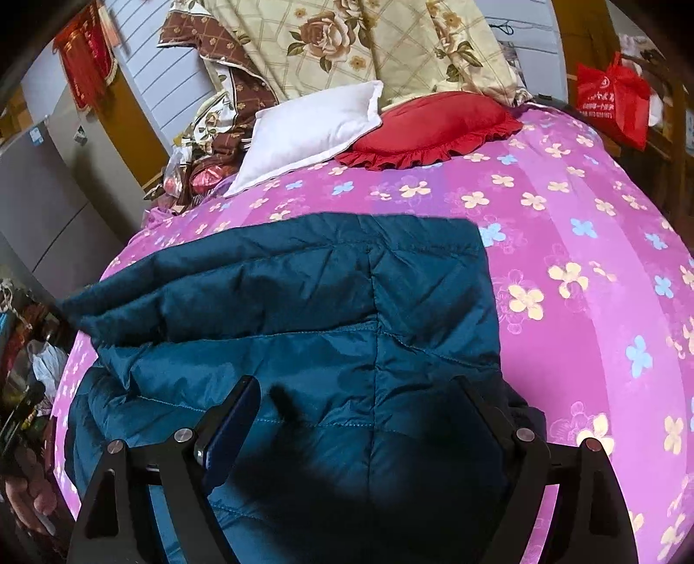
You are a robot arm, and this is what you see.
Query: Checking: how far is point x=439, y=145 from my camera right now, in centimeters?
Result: 39.8 cm.
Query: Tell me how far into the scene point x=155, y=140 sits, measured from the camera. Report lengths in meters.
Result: 0.839 m.
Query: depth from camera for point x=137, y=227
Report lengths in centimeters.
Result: 133.5 cm.
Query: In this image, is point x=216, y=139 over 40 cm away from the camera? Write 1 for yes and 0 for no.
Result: 1
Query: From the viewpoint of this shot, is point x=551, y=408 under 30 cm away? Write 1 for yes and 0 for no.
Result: 1
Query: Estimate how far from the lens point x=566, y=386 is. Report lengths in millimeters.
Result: 143 mm.
